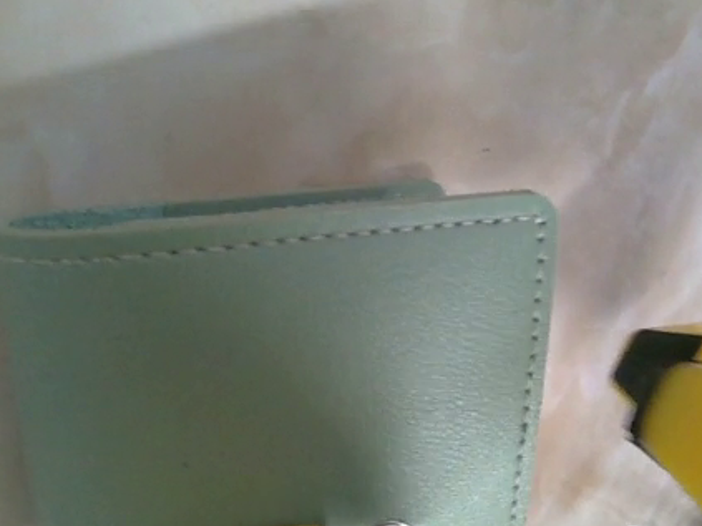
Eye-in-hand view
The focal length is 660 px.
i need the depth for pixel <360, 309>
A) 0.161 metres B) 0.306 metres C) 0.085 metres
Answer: C) 0.085 metres
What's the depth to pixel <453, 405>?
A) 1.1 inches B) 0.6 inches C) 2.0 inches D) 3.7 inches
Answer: D) 3.7 inches
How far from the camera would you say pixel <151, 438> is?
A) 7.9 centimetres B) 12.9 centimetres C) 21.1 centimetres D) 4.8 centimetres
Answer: A) 7.9 centimetres
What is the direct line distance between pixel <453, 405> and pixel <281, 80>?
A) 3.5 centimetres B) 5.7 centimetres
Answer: B) 5.7 centimetres
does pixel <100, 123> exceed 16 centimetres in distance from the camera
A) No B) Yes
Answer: A) No
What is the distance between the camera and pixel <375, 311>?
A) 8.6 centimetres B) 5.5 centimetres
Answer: A) 8.6 centimetres
